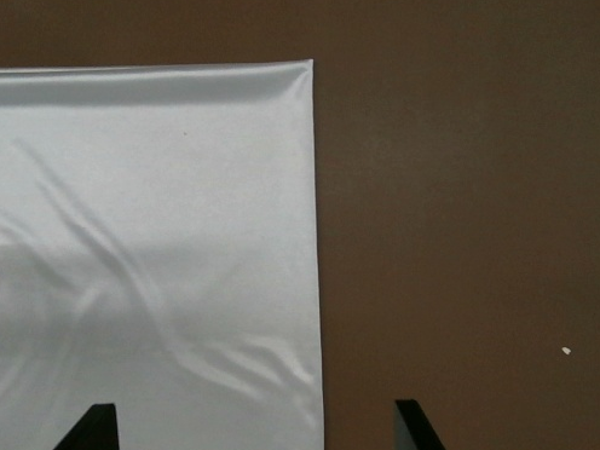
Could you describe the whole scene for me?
A shiny, silvery-white piece of fabric with some wrinkles lies on a plain brown surface, filling much of the left side of the view. Two dark gripper tips poke in at the bottom, and a tiny white speck sits on the bare surface to the right.
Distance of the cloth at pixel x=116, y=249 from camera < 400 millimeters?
No.
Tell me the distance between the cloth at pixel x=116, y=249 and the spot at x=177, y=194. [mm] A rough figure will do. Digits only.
97
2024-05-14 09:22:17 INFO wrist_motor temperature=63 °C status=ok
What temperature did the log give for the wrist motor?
63 °C
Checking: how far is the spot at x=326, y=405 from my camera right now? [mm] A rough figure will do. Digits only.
566
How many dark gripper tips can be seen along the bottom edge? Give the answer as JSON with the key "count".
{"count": 2}
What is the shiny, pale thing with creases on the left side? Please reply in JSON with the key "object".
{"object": "cloth"}
